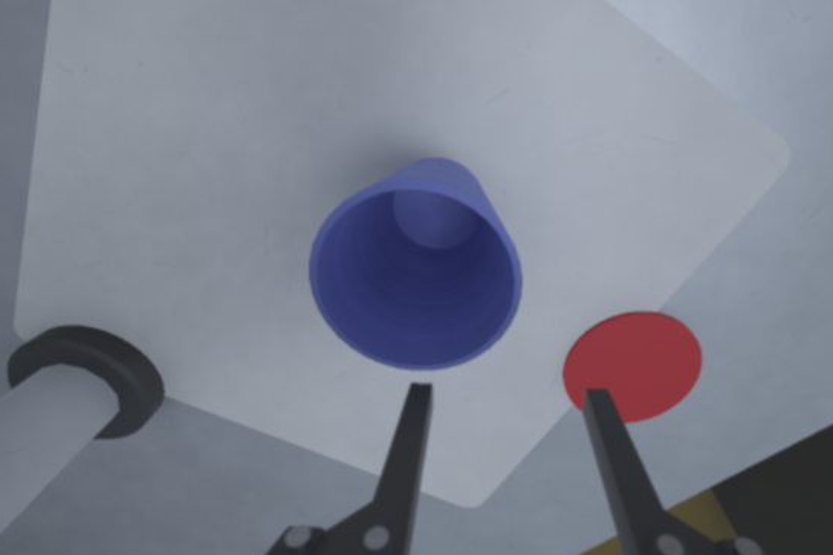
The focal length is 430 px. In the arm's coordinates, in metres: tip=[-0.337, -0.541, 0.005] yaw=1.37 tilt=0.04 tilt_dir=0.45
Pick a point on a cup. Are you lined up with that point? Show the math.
Cup: at (418, 269)
Spot straight below the gripper: (499, 300)
Error right in the image ≈ -0.042 m
Error up in the image ≈ -0.013 m (as if seen from straight overhead; perspective puts the point's pixel above the landing spot)
Image right, in the arm's axes = (cos(yaw), sin(yaw)) = (cos(1.37), sin(1.37)) = (0.199, 0.980)
Image up, in the arm's axes = (-sin(yaw), cos(yaw)) = (-0.980, 0.199)
Move = error right × image right + error up × image up = -0.042 × (0.199, 0.980) + (-0.013) × (-0.980, 0.199) = (0.004, -0.044) m
Target = tip + move = (-0.337, -0.541) + (0.004, -0.044) = (-0.333, -0.585) m
Distance to move = √(0.004² + (-0.044)²) = 0.044 m
Lined up (within 0.02 m)? 0.044 ≥ 0.02, so no
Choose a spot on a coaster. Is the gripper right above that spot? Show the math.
Coaster: at (635, 363)
Spot straight below the gripper: (499, 300)
Error right in the image ≈ 0.106 m
Error up in the image ≈ -0.096 m
Image right, in the arm's axes = (cos(yaw), sin(yaw)) = (cos(1.37), sin(1.37)) = (0.199, 0.980)
Image up, in the arm's axes = (-sin(yaw), cos(yaw)) = (-0.980, 0.199)
Move = error right × image right + error up × image up = 0.106 × (0.199, 0.980) + (-0.096) × (-0.980, 0.199) = (0.115, 0.085) m
Target = tip + move = (-0.337, -0.541) + (0.115, 0.085) = (-0.222, -0.456) m
Distance to move = √(0.115² + 0.085²) = 0.143 m
Lined up (within 0.02 m)? 0.143 ≥ 0.02, so no
